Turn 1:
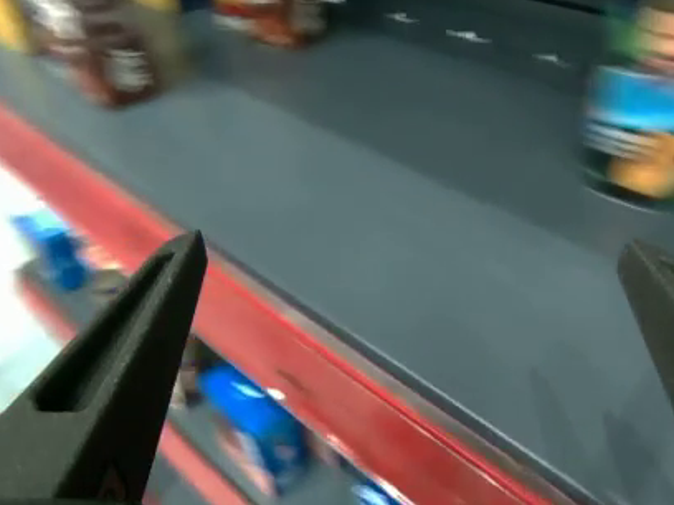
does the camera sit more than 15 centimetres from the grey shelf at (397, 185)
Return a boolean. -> True
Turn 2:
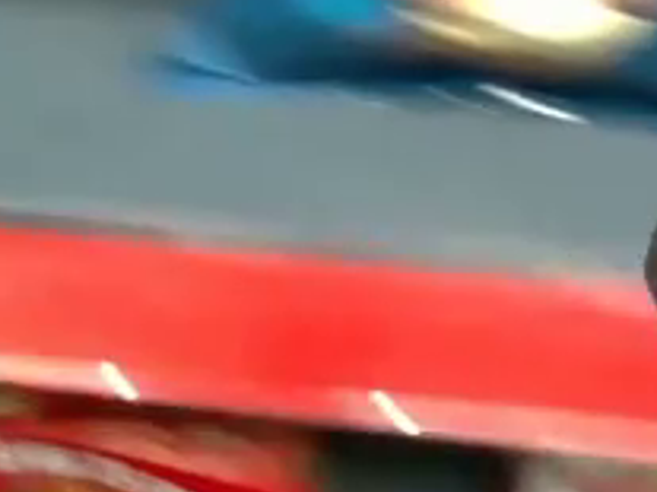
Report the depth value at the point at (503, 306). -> Approximately 29.0 centimetres.
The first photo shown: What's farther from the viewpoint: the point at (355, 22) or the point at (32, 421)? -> The point at (355, 22) is further away.
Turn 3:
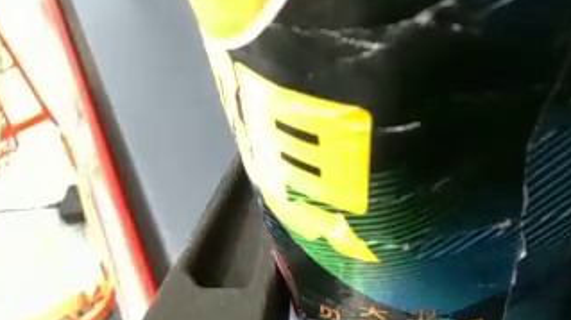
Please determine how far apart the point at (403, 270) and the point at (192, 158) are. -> Approximately 23.8 centimetres.
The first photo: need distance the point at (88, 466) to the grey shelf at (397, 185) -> roughly 27.7 centimetres
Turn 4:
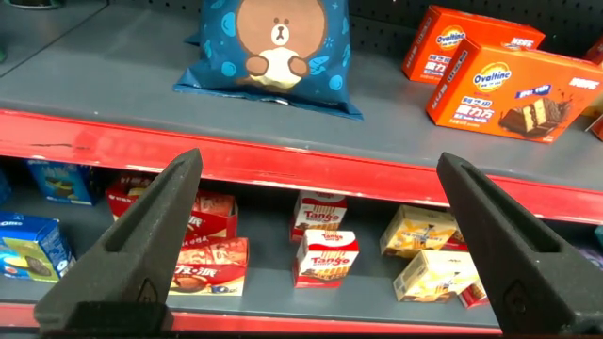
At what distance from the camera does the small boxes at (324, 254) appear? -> Looks like 56.0 centimetres.
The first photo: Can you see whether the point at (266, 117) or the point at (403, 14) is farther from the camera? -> The point at (403, 14) sits farther back.
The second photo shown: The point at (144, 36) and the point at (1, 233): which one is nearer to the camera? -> The nearer one is the point at (1, 233).
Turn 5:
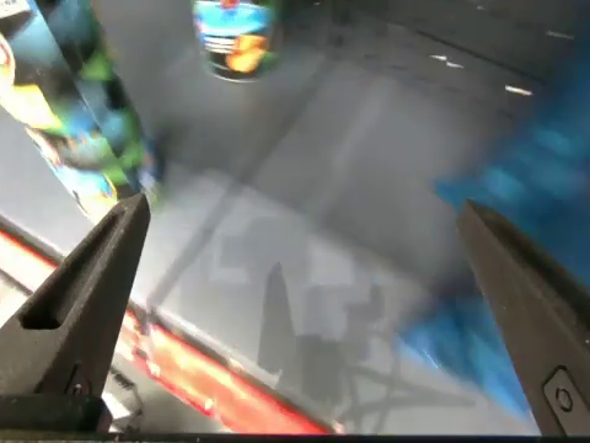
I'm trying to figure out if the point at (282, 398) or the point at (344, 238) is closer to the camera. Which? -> the point at (282, 398)
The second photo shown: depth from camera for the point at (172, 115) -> I'd estimate 31.6 centimetres.
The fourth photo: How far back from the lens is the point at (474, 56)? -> I'd estimate 33.7 centimetres.
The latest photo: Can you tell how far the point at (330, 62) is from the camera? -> It's roughly 40.4 centimetres from the lens.
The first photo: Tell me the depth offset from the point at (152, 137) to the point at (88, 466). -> About -30.8 centimetres.
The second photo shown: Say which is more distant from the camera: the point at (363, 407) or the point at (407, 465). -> The point at (407, 465), it's more distant.
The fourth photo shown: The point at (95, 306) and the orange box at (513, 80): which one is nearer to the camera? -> The point at (95, 306).
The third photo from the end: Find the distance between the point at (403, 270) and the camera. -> About 6.8 centimetres from the camera.
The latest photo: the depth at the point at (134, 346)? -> It's roughly 28.3 centimetres from the lens.
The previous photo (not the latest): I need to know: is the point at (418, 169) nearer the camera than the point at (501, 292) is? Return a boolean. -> False
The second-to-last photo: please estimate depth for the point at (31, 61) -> Maybe 31.7 centimetres.
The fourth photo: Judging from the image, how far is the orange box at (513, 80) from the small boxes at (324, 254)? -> About 39.1 centimetres apart.
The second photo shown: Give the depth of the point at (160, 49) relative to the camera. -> I'd say 34.3 centimetres.
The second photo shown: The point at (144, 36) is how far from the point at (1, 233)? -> I get 10.6 centimetres.
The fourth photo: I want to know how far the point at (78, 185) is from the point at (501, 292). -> Best guess: 73.2 centimetres.
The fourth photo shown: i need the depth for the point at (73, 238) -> I'd estimate 59.9 centimetres.
